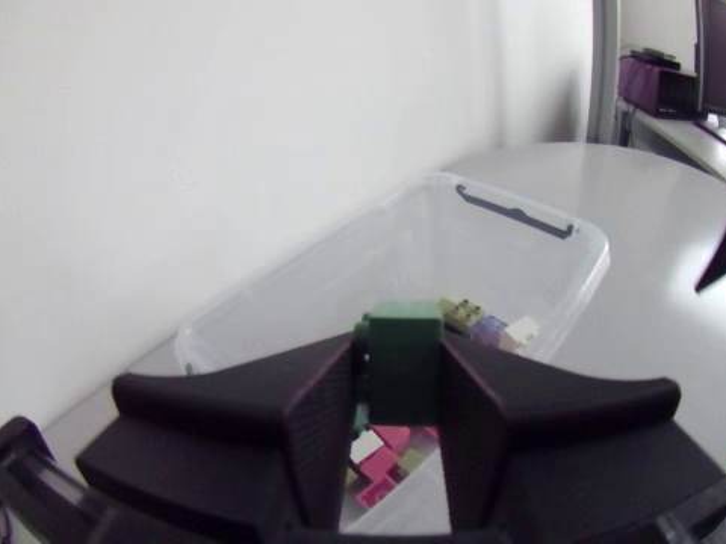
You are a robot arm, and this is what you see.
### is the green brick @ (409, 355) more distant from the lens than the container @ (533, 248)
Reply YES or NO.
NO

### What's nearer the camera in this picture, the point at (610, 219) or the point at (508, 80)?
point at (610, 219)

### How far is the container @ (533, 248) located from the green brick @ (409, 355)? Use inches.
9.3

